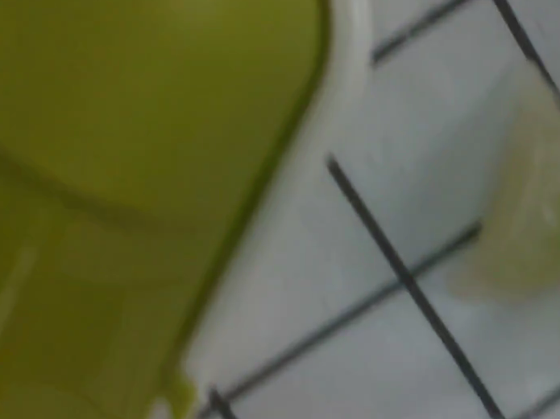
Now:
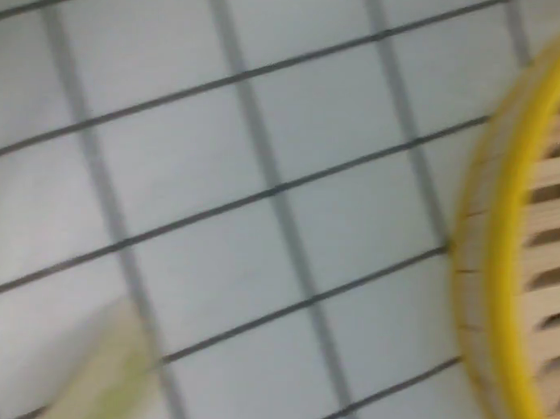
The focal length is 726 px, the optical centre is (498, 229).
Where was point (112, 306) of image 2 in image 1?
[499, 78]
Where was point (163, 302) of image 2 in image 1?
out of view
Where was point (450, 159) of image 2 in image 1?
out of view
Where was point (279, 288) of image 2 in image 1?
out of view
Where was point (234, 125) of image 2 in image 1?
out of view
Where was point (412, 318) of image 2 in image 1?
out of view
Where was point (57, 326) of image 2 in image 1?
[433, 118]
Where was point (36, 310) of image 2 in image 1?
[400, 98]
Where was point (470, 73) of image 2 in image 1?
out of view
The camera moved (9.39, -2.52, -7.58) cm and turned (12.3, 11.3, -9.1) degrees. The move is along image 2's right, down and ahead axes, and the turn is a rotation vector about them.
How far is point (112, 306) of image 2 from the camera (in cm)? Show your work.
Same point in image 1: (499, 78)
Lens distortion: small
Corrected for the turn = (499, 78) rotated by (-12.3, -11.3, 9.1) degrees = (367, 225)
Disparity in x = 367 - 112 = 255 px
Pixels from centre = 367 - 498 = -131 px
Depth = (focal length * move right - pixels from centre * move ahead) / disparity = (726 * 9.39 - (-131) * (-7.58)) / 255 = (6817.14 - 992.98) / 255 = 5824.16 / 255 = 22.8 cm
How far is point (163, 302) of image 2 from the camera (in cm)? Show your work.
Same point in image 1: out of view, so can't triangulate
Estimated depth ≈ 23.5 cm
